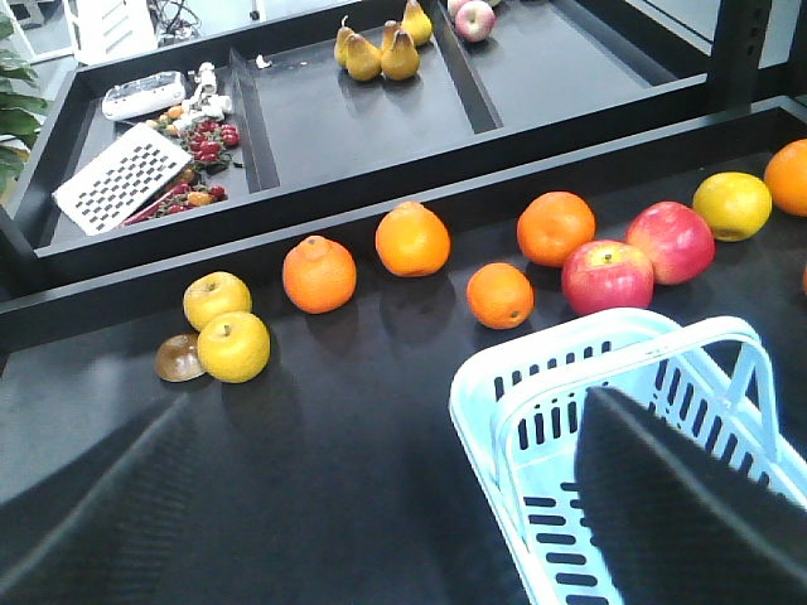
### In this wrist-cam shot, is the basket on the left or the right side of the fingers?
right

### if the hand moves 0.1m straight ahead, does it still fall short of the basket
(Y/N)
Y

